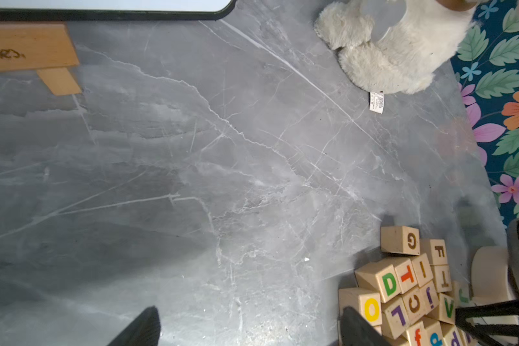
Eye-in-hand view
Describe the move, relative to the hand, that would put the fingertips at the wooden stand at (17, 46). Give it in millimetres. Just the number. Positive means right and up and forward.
-131, 103, 80
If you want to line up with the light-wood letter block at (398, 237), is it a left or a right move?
right
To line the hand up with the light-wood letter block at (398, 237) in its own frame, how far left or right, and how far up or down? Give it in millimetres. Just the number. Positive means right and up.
173, -71
